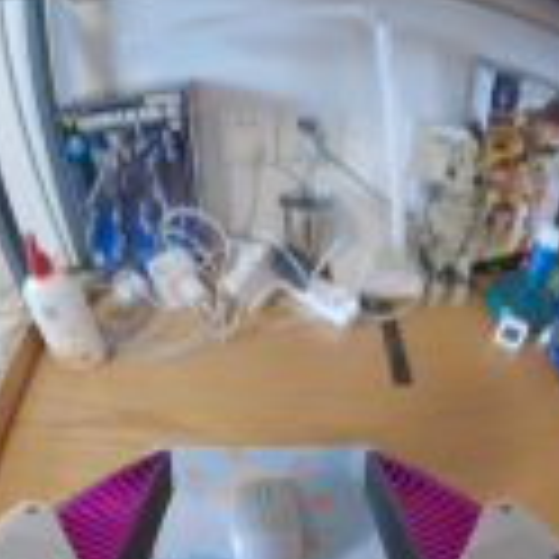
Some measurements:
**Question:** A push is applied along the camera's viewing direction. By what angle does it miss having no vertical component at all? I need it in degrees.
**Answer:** About 39°.

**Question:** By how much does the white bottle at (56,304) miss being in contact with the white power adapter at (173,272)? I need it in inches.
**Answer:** About 4.4 in.

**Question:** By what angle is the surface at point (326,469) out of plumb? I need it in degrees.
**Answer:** About 89°.

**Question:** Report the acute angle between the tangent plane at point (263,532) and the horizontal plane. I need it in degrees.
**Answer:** About 2°.

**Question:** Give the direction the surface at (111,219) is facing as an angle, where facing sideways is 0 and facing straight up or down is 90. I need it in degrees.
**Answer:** About 0°.

